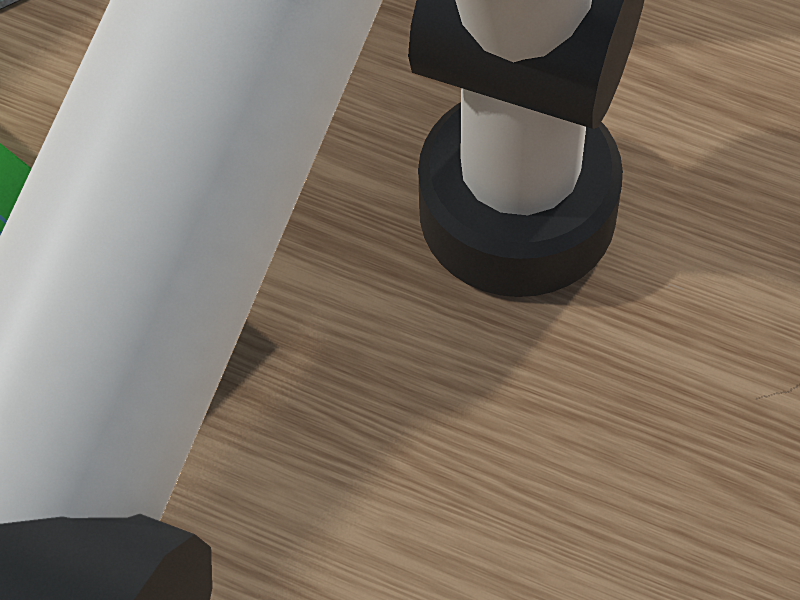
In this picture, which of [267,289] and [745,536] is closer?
[745,536]

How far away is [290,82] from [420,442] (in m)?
0.334

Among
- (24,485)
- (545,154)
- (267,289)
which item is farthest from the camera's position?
(267,289)

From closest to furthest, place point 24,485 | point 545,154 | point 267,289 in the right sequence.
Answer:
point 24,485, point 545,154, point 267,289

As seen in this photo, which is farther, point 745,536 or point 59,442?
point 745,536

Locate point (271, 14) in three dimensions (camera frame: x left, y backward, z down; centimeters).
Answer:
(2.0, -28.1, -4.5)

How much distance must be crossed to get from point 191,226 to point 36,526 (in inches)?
2.01

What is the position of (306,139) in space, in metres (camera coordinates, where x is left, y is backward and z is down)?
(0.015, -0.289, -0.026)

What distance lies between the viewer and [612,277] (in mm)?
635

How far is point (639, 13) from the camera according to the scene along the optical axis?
1.827 feet

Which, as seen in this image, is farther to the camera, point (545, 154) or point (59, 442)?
point (545, 154)

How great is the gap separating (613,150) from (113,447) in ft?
1.248

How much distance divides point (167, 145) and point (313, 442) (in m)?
0.341

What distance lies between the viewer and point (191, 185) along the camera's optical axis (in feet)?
0.899

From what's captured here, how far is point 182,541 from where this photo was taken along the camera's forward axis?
0.874 feet

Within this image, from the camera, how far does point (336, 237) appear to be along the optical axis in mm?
646

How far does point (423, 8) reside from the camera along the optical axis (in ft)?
1.727

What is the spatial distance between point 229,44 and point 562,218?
338 millimetres

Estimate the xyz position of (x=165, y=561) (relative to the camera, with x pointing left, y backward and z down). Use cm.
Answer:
(3.4, -26.0, 3.8)

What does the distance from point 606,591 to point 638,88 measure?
20.0 centimetres

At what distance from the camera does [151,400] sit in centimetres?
27.1

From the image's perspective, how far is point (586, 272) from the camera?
630 millimetres

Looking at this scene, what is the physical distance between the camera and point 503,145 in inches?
22.52
